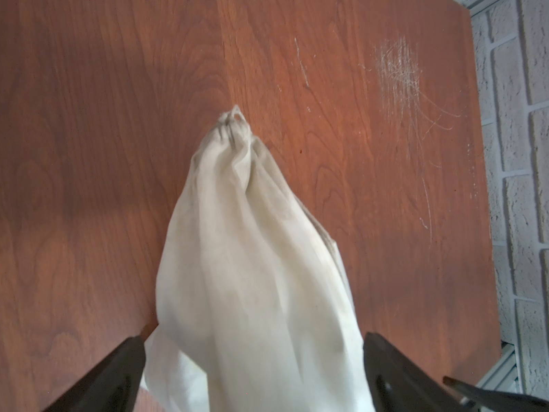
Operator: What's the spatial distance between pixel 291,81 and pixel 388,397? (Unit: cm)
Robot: 27.2
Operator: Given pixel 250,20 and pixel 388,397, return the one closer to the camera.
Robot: pixel 388,397
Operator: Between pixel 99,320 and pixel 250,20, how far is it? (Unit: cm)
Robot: 29.5
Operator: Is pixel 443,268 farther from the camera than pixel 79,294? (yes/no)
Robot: Yes
